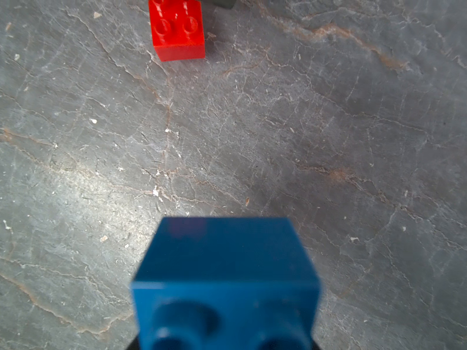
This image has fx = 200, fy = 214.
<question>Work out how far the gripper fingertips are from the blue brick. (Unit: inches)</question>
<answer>Something like 1.8 in.</answer>
